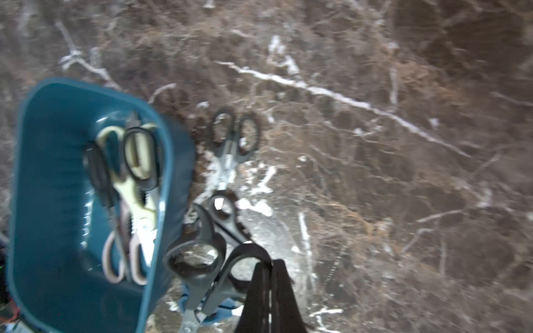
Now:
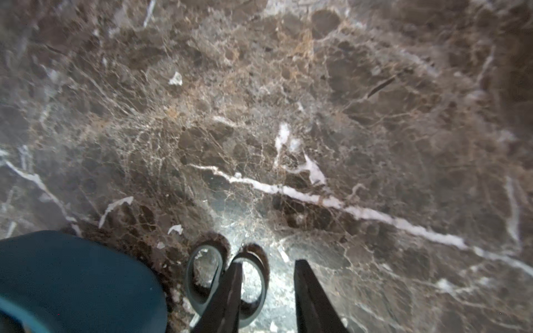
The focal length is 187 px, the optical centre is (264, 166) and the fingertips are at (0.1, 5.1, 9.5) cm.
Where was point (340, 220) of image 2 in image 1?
[305, 95]
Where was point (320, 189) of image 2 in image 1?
[294, 76]
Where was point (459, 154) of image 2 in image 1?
[369, 55]
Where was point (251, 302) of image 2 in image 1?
[248, 150]
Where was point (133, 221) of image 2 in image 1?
[174, 100]
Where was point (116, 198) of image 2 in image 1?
[162, 85]
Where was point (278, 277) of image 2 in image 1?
[266, 132]
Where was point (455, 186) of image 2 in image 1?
[367, 74]
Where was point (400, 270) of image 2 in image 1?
[335, 124]
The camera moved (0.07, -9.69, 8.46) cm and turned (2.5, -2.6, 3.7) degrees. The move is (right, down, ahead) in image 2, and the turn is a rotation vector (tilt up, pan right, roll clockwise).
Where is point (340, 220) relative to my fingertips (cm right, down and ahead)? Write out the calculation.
Same point in image 1: (305, 95)
Lens distortion: small, but non-square pixels can throw off triangulation
Depth by eye ≈ 11.7 cm
Right of the camera ≈ 4.8 cm
Down from the camera ≈ 3.2 cm
Offset = (right, down, depth) − fingertips = (4.8, 3.2, 11.7) − (0.1, 5.1, 9.5) = (4.7, -1.9, 2.2) cm
Would the fingertips close on that exact spot? no
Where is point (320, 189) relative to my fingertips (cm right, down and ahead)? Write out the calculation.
Same point in image 1: (294, 76)
Lens distortion: small, but non-square pixels can throw off triangulation
Depth by eye ≈ 11.8 cm
Right of the camera = (x − centre x) × depth ÷ focal length = (320 − 264) × 11.8 ÷ 187 = 3.5 cm
Down from the camera = (y − centre y) × depth ÷ focal length = (189 − 166) × 11.8 ÷ 187 = 1.5 cm
Offset = (right, down, depth) − fingertips = (3.5, 1.5, 11.8) − (0.1, 5.1, 9.5) = (3.4, -3.6, 2.3) cm
Would the fingertips close on that exact spot? no
